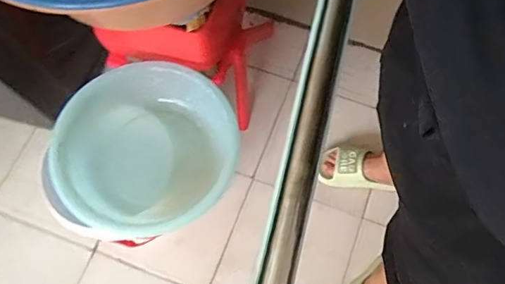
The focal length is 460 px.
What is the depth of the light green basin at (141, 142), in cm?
88.7
